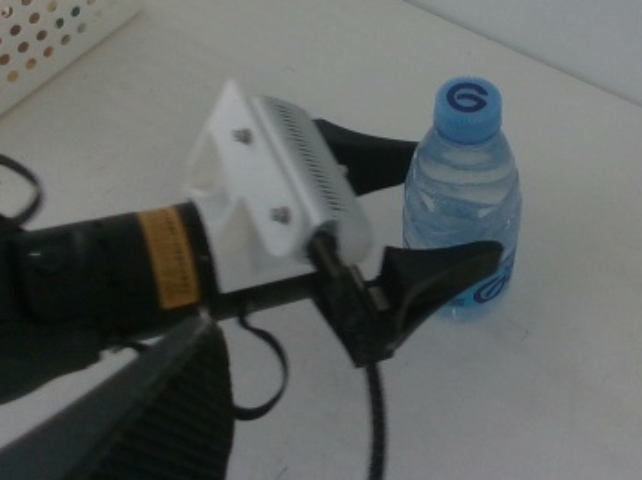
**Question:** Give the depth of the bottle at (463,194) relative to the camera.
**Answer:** 39.9cm

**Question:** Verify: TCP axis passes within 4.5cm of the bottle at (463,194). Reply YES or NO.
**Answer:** NO

